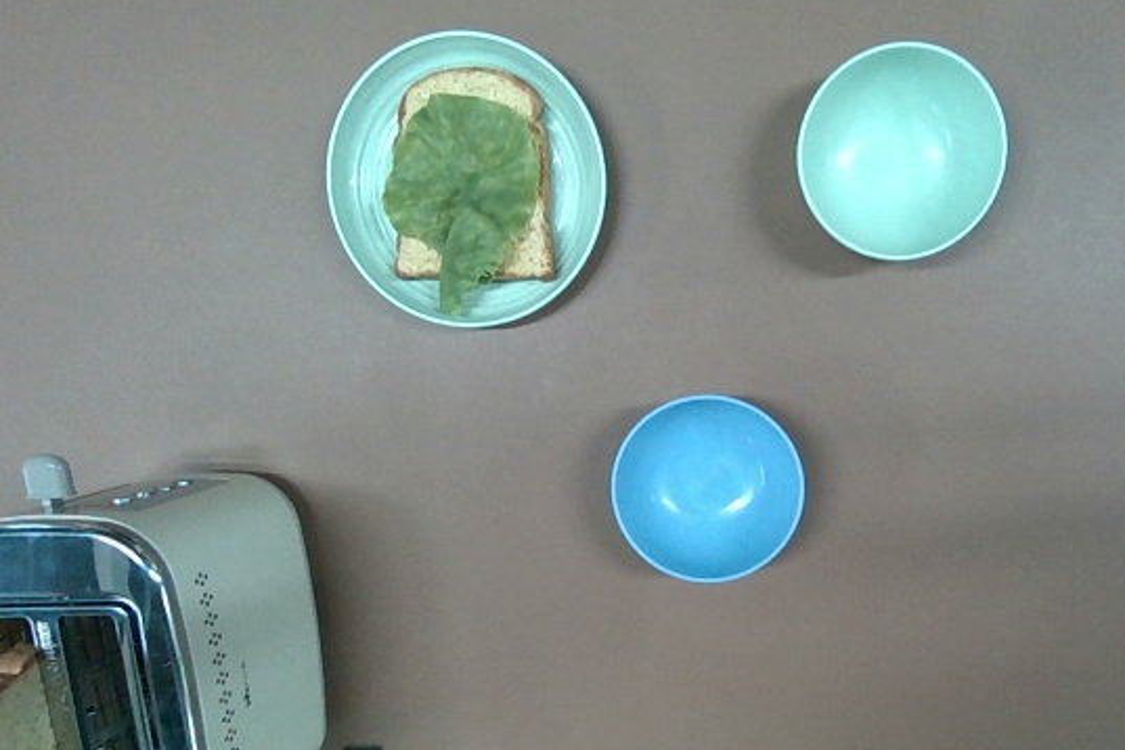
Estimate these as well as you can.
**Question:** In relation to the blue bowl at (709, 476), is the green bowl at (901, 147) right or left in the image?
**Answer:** right

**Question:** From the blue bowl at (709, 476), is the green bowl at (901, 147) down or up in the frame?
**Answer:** up

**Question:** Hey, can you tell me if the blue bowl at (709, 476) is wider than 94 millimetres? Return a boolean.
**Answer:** true

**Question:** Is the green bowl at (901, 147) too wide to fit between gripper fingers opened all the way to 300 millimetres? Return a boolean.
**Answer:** false

